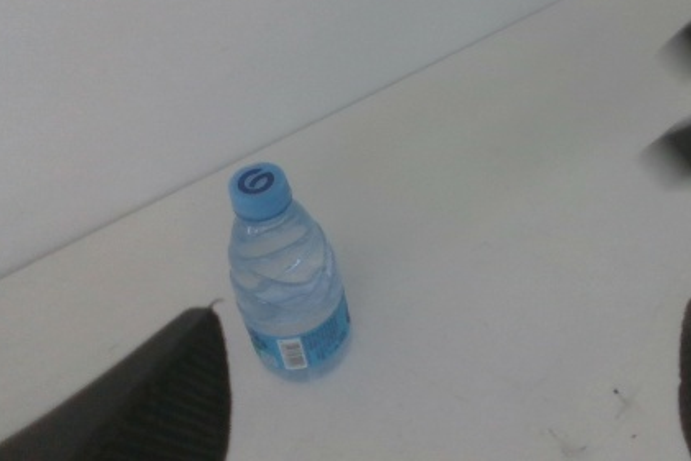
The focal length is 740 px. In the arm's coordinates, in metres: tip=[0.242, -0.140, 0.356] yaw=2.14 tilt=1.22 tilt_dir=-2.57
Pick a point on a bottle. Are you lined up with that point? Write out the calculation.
Bottle: pixel (286, 273)
Spot straight below the gripper: below the image
Offset right in the image ≈ -0.094 m
Offset up in the image ≈ 0.208 m
Image right, in the arm's axes = (cos(yaw), sin(yaw)) = (cos(2.14), sin(2.14)) = (-0.539, 0.842)
Image up, in the arm's axes = (-sin(yaw), cos(yaw)) = (-0.842, -0.539)
Move = offset right * image right + offset up * image up = -0.094 * (-0.539, 0.842) + 0.208 * (-0.842, -0.539) = (-0.124, -0.191) m
Target = tip + move = (0.242, -0.140) + (-0.124, -0.191) = (0.118, -0.331) m
Distance to move = sqrt((-0.124)^2 + (-0.191)^2) = 0.228 m
Lined up (within 0.02 m)? 0.228 >= 0.02, so no
